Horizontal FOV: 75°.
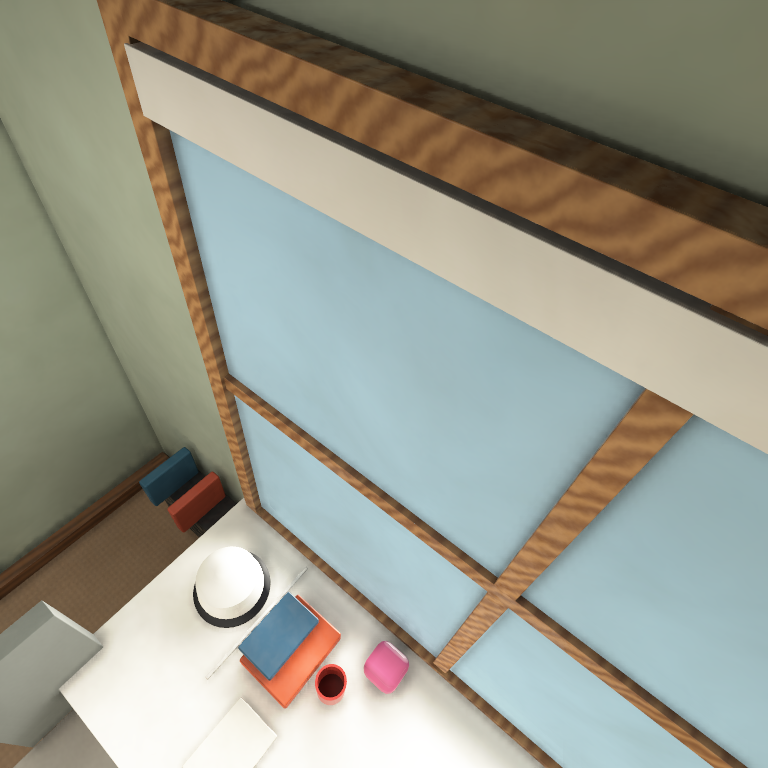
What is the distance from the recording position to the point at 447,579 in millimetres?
1192

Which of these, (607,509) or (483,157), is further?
(607,509)

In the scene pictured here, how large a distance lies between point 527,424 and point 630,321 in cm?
25.4

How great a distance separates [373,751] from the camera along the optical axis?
147.7cm

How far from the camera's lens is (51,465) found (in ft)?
7.517

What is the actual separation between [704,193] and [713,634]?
2.047ft

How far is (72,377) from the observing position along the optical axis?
2131 millimetres

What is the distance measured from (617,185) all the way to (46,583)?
9.587 feet

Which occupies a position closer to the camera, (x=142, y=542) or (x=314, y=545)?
(x=314, y=545)

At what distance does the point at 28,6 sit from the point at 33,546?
2.374m

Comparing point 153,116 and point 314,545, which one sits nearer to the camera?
point 153,116

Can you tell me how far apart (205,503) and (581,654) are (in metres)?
1.800

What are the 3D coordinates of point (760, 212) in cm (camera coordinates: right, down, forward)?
(30.9, -14.1, 40.8)

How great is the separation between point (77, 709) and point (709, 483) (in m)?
1.796

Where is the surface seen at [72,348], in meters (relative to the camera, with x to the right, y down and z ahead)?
(-1.288, -0.147, 2.057)

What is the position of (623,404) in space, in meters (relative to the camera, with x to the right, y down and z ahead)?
(0.276, 0.024, 0.573)

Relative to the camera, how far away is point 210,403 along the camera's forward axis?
1.798m

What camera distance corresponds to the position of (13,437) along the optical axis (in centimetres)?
205.7

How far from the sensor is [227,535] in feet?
6.075

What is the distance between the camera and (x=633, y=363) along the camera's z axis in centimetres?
49.6

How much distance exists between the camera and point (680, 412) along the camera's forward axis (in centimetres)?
51.2

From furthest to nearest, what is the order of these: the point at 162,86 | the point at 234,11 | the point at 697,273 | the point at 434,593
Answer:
the point at 434,593
the point at 162,86
the point at 234,11
the point at 697,273

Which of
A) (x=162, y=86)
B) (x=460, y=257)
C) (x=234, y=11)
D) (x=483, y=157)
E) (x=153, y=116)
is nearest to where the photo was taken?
(x=483, y=157)
